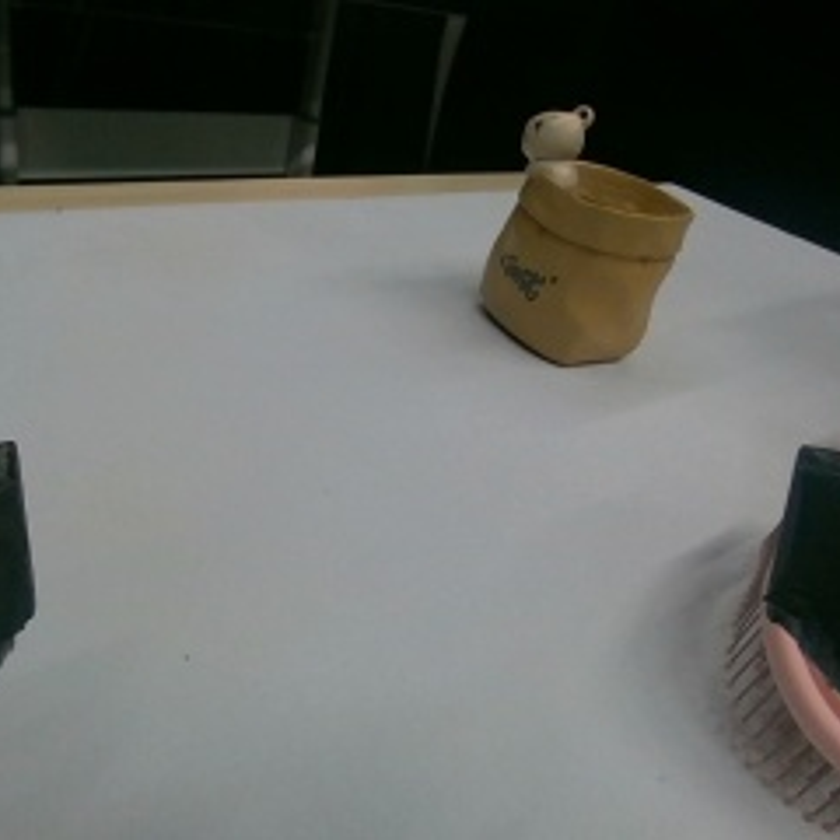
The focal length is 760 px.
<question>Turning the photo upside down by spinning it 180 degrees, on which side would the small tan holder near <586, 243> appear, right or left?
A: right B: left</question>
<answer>B</answer>
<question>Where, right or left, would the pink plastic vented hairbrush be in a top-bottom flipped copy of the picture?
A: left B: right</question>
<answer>B</answer>
